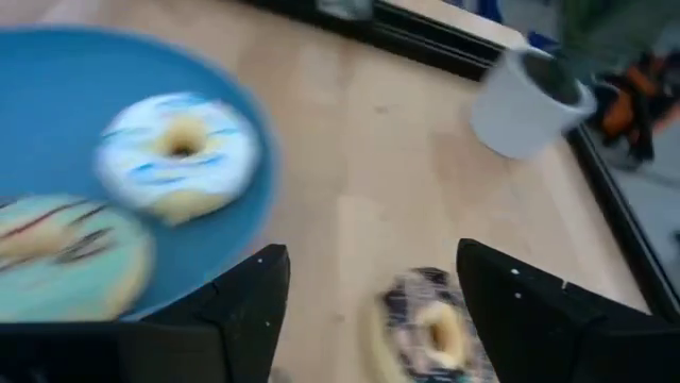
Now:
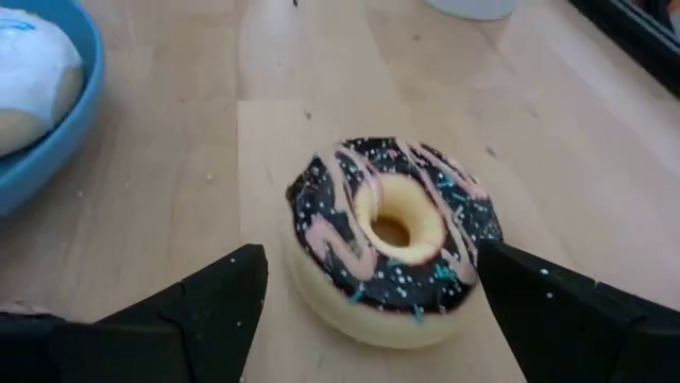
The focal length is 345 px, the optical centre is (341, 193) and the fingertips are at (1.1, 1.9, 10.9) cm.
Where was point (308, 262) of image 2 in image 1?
[388, 354]
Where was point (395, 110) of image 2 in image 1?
[439, 230]
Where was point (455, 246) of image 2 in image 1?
[472, 364]
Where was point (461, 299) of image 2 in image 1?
out of view
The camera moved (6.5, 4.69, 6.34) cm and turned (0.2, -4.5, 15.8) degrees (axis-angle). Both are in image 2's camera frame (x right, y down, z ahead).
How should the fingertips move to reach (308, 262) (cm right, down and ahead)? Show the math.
In image 1: (388, 354)
Lens distortion: small
With the camera's turn undone = (388, 354) rotated by (-0.2, 4.5, -15.8) degrees = (459, 335)
Shift in x = 459 - 308 = 151 px
Pixels from centre = 459 - 341 = 118 px
Depth = (focal length * move right - pixels from centre * move ahead) / shift = (345 * 6.5 - 118 * 6.34) / 151 = (2242.5 - 748.12) / 151 = 1494.38 / 151 = 9.9 cm
Right of the camera = (x - centre x) * depth / focal length = (308 - 341) * 9.9 / 345 = -0.9 cm
Down from the camera = (y - centre y) * depth / focal length = (262 - 193) * 9.9 / 345 = 2.0 cm
From the fingertips = (right, down, depth) - fingertips = (-0.9, 2.0, 9.9) - (1.1, 1.9, 10.9) = (-2.0, 0.1, -1.0) cm
Between the fingers? maybe
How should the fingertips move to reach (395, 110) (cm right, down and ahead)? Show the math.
In image 1: (439, 230)
Lens distortion: small
With the camera's turn undone = (439, 230) rotated by (-0.2, 4.5, -15.8) degrees = (476, 200)
Shift in y = 200 - 110 = 90 px
Pixels from centre = 200 - 193 = 7 px
Depth = (focal length * move down - pixels from centre * move ahead) / shift = (345 * 4.69 - 7 * 6.34) / 90 = (1618.05 - 44.38) / 90 = 1573.67 / 90 = 17.5 cm
Right of the camera = (x - centre x) * depth / focal length = (395 - 341) * 17.5 / 345 = 2.7 cm
Down from the camera = (y - centre y) * depth / focal length = (110 - 193) * 17.5 / 345 = -4.2 cm
From the fingertips = (right, down, depth) - fingertips = (2.7, -4.2, 17.5) - (1.1, 1.9, 10.9) = (1.6, -6.1, 6.6) cm
Between the fingers? no
